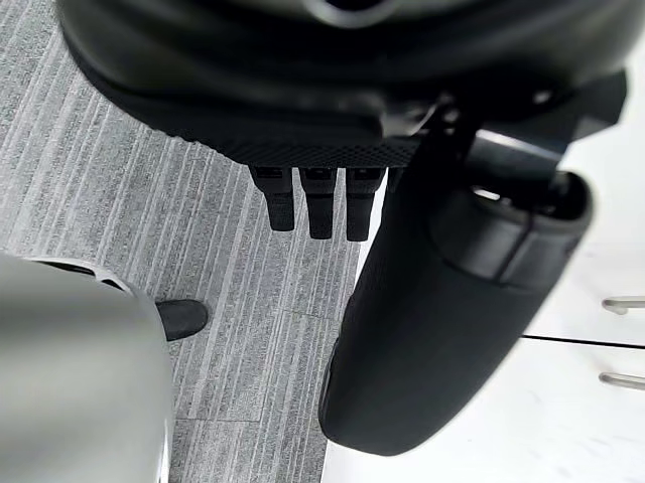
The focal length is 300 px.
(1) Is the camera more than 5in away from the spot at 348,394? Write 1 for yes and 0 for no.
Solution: 0
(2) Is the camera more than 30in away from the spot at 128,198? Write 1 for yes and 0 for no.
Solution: 0
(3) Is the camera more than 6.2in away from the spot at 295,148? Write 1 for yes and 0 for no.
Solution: 0
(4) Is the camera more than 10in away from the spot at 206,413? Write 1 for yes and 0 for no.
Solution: 1
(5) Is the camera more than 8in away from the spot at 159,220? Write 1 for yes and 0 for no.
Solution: 1
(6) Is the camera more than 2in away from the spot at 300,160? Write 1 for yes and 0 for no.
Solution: 1
